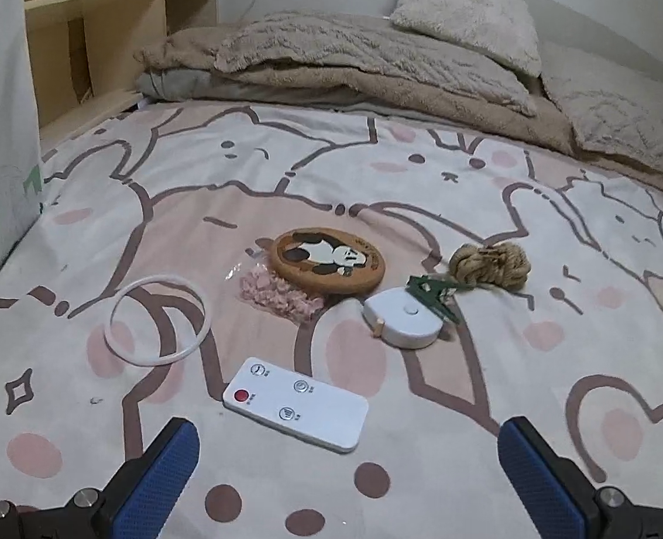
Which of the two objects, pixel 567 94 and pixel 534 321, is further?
pixel 567 94

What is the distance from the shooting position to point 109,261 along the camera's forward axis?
273 mm

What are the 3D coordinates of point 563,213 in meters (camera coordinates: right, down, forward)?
(0.305, -0.084, 0.403)

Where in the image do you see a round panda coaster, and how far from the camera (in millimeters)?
(329, 258), 297 millimeters

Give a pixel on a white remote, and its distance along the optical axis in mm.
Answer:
(298,413), 193 mm

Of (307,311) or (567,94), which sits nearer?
(307,311)

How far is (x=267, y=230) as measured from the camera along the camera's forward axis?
0.330 metres

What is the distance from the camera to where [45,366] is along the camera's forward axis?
18.4 cm

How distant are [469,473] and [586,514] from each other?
5.45 inches

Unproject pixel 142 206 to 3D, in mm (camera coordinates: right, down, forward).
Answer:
(-201, -73, 343)

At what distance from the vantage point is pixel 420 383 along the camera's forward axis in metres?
0.221

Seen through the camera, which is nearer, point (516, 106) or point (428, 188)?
point (428, 188)

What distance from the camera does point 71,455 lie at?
145 mm

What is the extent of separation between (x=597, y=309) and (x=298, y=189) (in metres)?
0.339

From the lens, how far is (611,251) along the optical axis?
1.169 feet

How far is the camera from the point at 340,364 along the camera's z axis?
0.229m

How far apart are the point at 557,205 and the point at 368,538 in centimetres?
45.8

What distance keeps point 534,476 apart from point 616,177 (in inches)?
30.86

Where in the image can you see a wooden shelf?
(115,34)

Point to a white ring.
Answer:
[157,321]

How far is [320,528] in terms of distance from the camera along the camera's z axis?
0.143 meters

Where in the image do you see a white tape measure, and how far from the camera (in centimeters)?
[403,315], 25.1 centimeters
